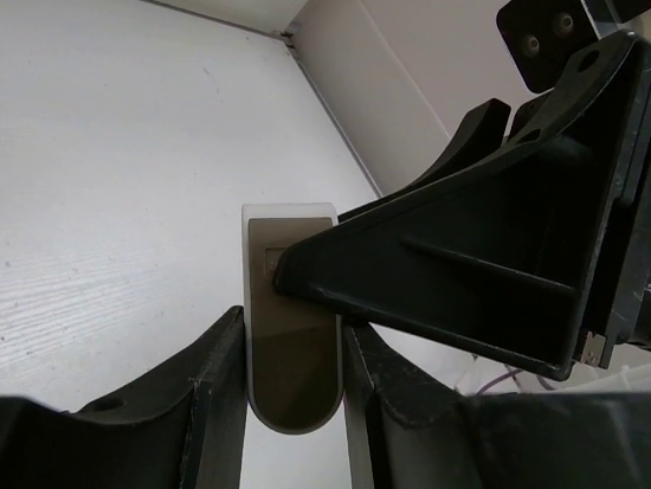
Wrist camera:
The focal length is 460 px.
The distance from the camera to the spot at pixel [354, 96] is 36.1 inches.
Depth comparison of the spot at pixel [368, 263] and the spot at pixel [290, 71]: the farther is the spot at pixel [290, 71].
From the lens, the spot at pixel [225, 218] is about 21.5 inches away.
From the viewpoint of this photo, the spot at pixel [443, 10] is 31.4 inches away.
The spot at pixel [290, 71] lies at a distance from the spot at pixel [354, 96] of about 5.4 inches.
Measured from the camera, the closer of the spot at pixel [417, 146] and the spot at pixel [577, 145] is the spot at pixel [577, 145].
